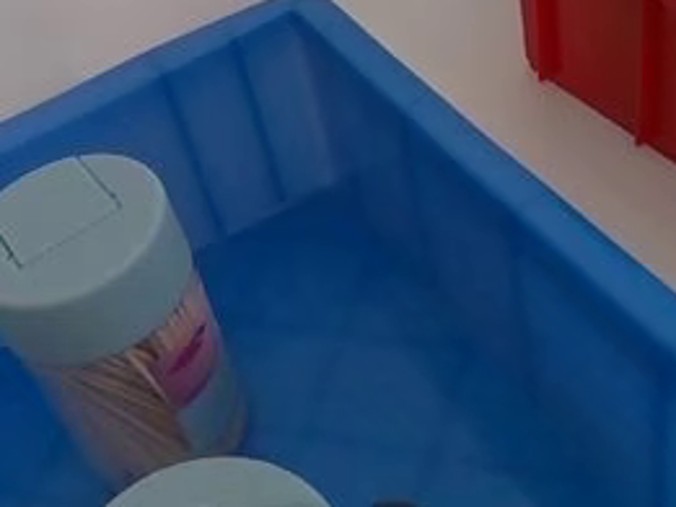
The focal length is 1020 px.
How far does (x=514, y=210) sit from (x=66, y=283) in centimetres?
9.4

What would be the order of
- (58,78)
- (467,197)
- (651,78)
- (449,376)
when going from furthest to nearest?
(58,78) > (651,78) > (449,376) > (467,197)

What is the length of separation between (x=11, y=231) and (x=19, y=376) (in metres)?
0.110

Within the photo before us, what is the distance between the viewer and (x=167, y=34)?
0.408 metres

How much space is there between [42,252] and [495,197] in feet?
0.314

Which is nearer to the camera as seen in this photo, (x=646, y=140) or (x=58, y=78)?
(x=646, y=140)

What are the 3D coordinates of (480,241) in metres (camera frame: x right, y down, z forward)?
(0.032, -0.003, 0.242)

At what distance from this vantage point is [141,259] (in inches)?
7.51

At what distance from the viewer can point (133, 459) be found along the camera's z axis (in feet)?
0.742

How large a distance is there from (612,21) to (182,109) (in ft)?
0.415

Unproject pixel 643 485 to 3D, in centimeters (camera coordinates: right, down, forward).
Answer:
(6.2, 4.8, 22.5)

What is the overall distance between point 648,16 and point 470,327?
3.84 inches

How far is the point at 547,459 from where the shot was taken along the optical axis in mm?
249

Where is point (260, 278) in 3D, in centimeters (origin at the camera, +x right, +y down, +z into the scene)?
(-2.4, 0.7, 30.7)

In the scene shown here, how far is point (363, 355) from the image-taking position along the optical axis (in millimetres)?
280

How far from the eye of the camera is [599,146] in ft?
1.085

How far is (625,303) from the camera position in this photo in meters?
0.198

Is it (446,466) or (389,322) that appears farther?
(389,322)

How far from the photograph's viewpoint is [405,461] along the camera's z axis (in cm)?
25.7

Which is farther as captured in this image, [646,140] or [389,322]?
[646,140]

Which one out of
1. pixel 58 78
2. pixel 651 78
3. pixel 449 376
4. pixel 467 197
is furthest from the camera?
pixel 58 78

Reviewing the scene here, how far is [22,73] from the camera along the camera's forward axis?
0.385 meters

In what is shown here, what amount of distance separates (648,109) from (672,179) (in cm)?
2.1
